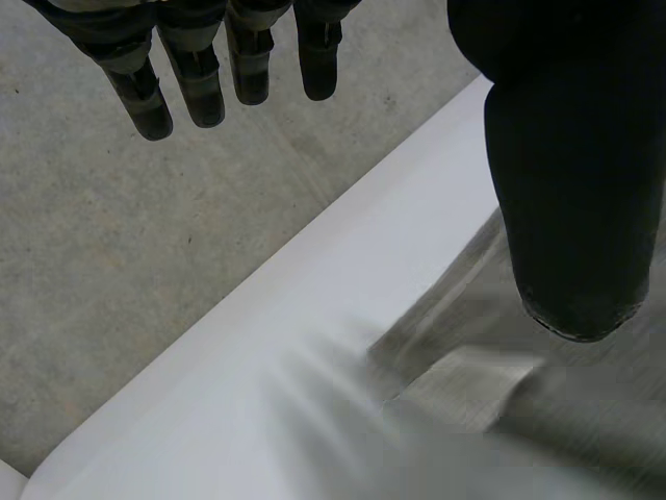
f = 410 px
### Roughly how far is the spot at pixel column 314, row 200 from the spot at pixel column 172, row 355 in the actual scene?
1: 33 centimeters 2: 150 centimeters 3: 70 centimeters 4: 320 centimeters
1

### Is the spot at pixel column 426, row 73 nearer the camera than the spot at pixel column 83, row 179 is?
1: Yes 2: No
2

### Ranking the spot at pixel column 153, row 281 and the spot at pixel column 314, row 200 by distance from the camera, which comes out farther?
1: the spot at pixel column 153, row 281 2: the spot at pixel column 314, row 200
2

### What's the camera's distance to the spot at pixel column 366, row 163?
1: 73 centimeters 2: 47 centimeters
1

